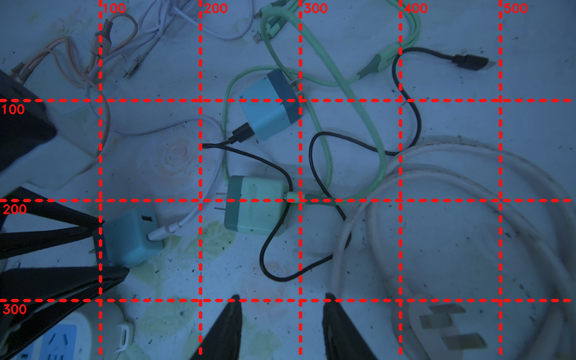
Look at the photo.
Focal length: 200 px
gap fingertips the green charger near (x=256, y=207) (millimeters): 71
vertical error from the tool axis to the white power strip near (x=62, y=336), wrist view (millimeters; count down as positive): 84
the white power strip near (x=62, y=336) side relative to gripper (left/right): left
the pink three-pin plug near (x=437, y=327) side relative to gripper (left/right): right
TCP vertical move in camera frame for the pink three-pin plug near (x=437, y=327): down
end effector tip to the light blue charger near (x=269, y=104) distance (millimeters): 141
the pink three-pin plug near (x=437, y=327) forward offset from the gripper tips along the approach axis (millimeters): 6
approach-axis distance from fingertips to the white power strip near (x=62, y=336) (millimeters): 35
